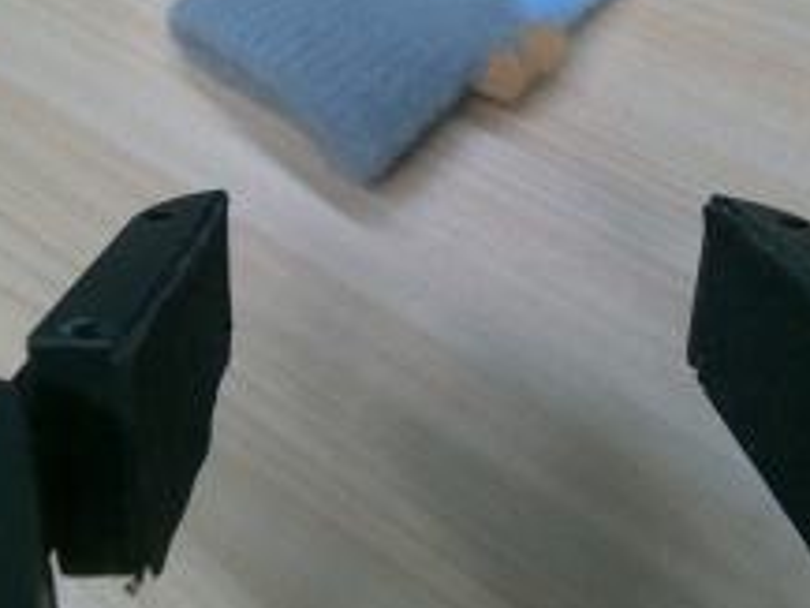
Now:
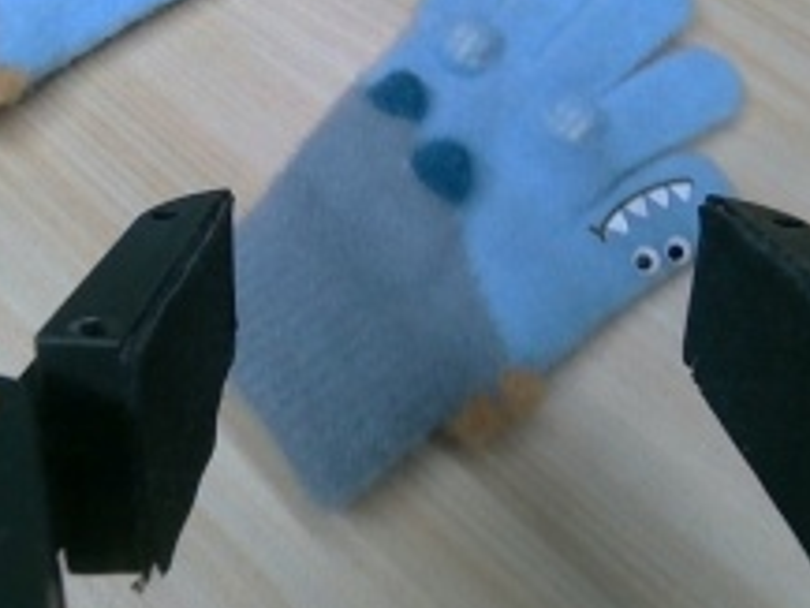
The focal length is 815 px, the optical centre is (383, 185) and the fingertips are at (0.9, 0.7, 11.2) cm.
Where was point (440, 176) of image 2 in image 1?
out of view
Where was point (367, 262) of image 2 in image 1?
out of view
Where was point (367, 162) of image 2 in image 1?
out of view
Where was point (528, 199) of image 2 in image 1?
out of view
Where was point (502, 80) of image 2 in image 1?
out of view
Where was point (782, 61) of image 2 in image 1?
out of view
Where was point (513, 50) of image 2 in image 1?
out of view
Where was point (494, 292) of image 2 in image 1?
out of view
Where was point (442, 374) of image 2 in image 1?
[462, 33]
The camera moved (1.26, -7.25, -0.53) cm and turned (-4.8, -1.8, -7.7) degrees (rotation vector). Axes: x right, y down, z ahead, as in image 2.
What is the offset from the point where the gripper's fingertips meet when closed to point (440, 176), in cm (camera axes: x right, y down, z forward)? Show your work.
Same point in image 1: out of view, so can't triangulate
Depth ≈ 16.4 cm
Right of the camera = (x − centre x) × depth / focal length = (440 − 383) × 16.4 / 815 = 1.1 cm
Down from the camera = (y − centre y) × depth / focal length = (176 − 185) × 16.4 / 815 = -0.2 cm
From the fingertips = (right, down, depth) − fingertips = (1.1, -0.2, 16.4) − (0.9, 0.7, 11.2) = (0.2, -0.9, 5.2) cm
Between the fingers? no
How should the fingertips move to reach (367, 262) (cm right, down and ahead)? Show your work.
Same point in image 1: out of view, so can't triangulate
Depth ≈ 15.8 cm
Right of the camera = (x − centre x) × depth / focal length = (367 − 383) × 15.8 / 815 = -0.3 cm
Down from the camera = (y − centre y) × depth / focal length = (262 − 185) × 15.8 / 815 = 1.5 cm
From the fingertips = (right, down, depth) − fingertips = (-0.3, 1.5, 15.8) − (0.9, 0.7, 11.2) = (-1.2, 0.8, 4.6) cm
Between the fingers? no
